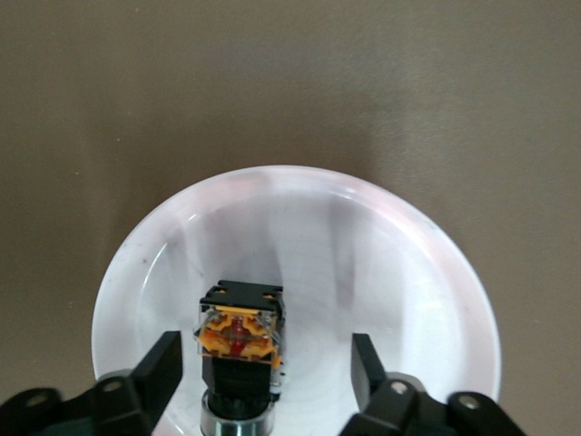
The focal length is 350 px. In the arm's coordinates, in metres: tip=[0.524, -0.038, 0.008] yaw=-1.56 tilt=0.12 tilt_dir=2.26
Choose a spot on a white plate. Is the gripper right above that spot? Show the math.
White plate: pixel (361, 263)
Going straight down, the gripper lands at: (269, 347)
Offset right in the image ≈ 0.042 m
Offset up in the image ≈ 0.039 m
Image right, in the arm's axes = (cos(yaw), sin(yaw)) = (cos(-1.56), sin(-1.56)) = (0.011, -1.000)
Image up, in the arm's axes = (-sin(yaw), cos(yaw)) = (1.000, 0.011)
Move = offset right × image right + offset up × image up = 0.042 × (0.011, -1.000) + 0.039 × (1.000, 0.011) = (0.039, -0.042) m
Goal = tip + move = (0.524, -0.038) + (0.039, -0.042) = (0.563, -0.080) m
Length of the move = √(0.039² + (-0.042)²) = 0.057 m
Lined up (within 0.02 m)? 0.057 ≥ 0.02, so no
